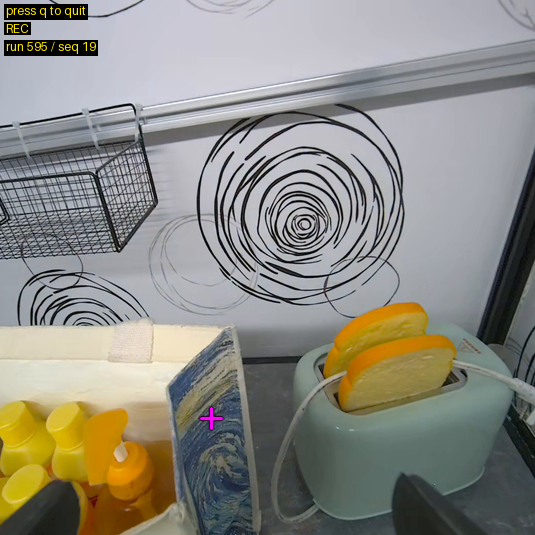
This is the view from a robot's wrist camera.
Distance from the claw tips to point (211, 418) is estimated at 18.1cm.
